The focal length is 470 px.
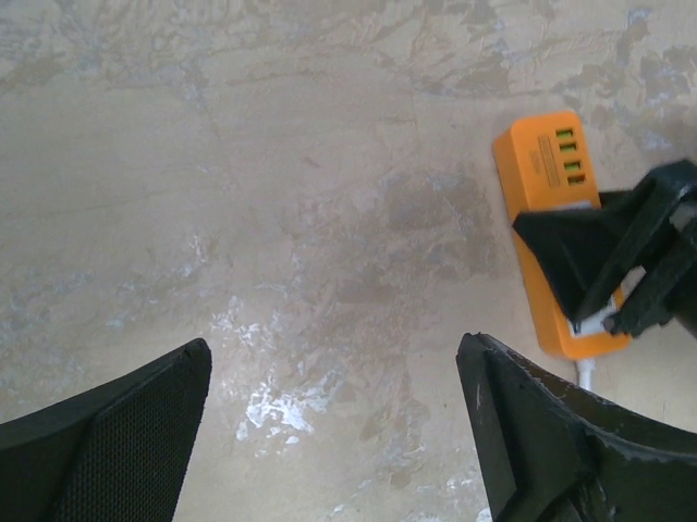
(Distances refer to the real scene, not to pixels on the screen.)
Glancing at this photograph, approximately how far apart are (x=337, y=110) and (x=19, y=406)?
282 millimetres

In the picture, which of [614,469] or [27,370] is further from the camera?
[27,370]

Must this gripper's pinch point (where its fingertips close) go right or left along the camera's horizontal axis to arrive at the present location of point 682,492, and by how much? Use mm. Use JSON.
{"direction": "right", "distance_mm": 41}

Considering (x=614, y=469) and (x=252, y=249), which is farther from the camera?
(x=252, y=249)

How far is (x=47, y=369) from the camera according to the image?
30.3 cm

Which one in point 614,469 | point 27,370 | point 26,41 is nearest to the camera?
point 614,469

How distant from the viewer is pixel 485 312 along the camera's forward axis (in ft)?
1.04

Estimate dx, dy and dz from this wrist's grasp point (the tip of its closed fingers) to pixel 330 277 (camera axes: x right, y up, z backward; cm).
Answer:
(-1.0, 1.4, -16.8)

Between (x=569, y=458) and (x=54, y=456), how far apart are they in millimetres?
85

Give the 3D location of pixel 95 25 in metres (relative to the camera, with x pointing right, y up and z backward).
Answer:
(-0.176, 0.164, -0.331)

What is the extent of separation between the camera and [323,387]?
30.8 centimetres

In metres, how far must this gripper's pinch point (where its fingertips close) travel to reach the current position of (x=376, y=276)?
0.17

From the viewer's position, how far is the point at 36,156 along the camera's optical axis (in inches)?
12.53

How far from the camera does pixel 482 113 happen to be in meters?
0.34

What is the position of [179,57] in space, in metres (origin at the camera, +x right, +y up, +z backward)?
(-0.118, 0.142, -0.330)

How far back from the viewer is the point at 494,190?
0.33m

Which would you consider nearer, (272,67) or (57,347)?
(57,347)

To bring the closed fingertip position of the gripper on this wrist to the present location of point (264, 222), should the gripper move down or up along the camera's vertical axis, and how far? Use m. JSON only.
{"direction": "up", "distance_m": 0.052}

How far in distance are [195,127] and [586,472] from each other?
1.033 feet

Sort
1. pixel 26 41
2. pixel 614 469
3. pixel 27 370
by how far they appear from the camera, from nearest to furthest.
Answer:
pixel 614 469 → pixel 27 370 → pixel 26 41

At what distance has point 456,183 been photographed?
0.33 m

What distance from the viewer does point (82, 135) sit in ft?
1.05

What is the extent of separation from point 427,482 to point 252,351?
144 mm

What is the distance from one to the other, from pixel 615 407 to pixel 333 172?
0.855 feet

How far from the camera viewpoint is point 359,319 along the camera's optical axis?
314 mm

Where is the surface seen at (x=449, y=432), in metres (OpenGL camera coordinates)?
(0.067, -0.114, -0.308)

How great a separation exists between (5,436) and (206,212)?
0.828ft
